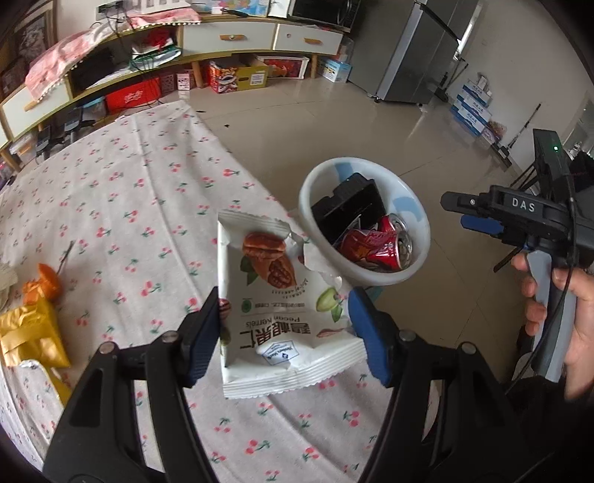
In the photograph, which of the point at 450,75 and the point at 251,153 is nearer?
the point at 251,153

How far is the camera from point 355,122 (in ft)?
3.340

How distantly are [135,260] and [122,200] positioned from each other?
0.076m

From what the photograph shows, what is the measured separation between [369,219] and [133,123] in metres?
0.391

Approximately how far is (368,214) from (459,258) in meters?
0.674

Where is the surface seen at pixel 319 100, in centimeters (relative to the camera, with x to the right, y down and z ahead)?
(17.5, -72.1, 107.7)

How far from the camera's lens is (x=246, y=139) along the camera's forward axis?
771 millimetres

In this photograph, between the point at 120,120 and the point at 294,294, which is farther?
the point at 120,120

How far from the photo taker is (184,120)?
287mm

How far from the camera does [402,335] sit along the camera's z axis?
2.87 inches

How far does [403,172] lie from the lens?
2.870ft

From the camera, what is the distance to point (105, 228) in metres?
0.177

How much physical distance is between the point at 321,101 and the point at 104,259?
1.216 meters

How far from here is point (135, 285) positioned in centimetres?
15.9

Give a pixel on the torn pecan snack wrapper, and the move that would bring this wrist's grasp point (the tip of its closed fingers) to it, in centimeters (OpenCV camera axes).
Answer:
(275, 308), offset (-0.6, 0.5, -1.2)

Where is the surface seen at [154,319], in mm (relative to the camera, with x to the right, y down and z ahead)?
(-104, 68, 149)

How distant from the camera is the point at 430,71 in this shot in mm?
1155

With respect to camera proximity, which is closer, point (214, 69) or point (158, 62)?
point (158, 62)
